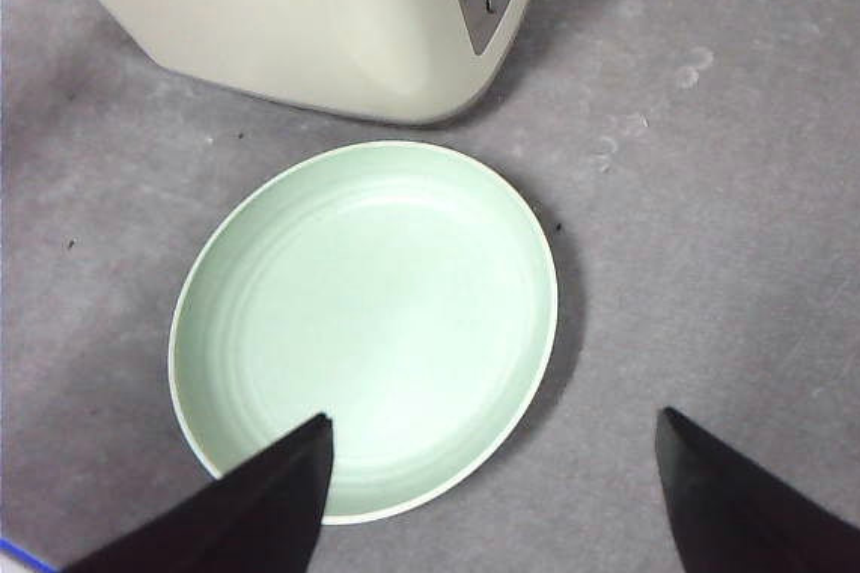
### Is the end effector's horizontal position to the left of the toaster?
No.

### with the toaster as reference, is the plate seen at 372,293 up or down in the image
Down.

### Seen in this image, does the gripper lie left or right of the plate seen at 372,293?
Right.

